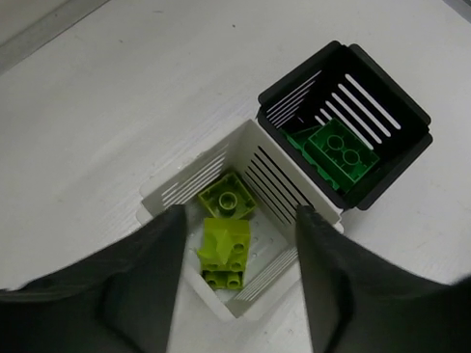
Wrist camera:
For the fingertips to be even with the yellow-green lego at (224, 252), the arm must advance 3.5 centimetres.
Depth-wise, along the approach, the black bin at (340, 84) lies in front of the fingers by 12.8 centimetres.
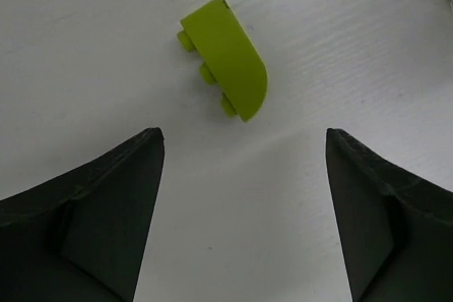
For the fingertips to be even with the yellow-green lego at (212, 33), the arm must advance 3.2 centimetres.
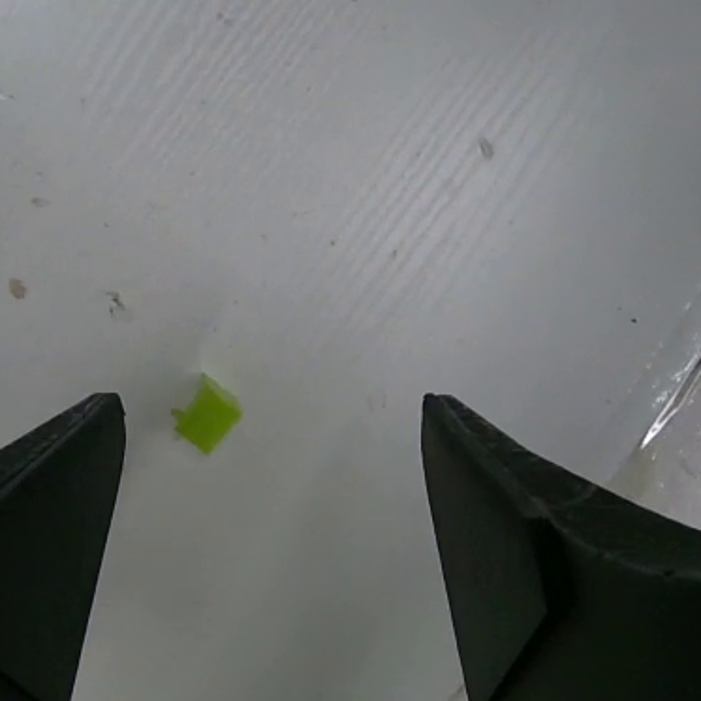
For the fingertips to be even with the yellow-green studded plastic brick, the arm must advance 3.9 centimetres.
